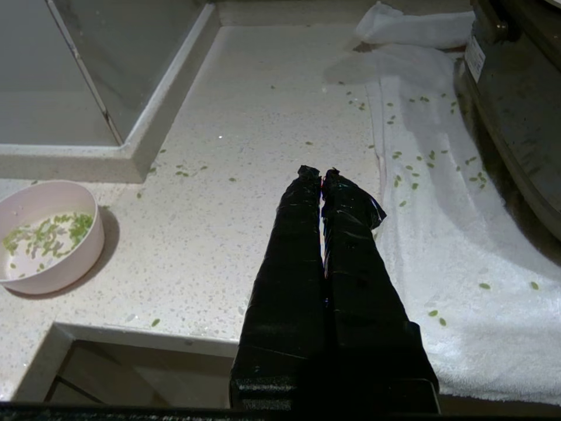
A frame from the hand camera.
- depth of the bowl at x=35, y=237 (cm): 39
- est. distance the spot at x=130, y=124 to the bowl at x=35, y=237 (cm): 16
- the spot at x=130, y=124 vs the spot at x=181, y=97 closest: spot at x=130, y=124
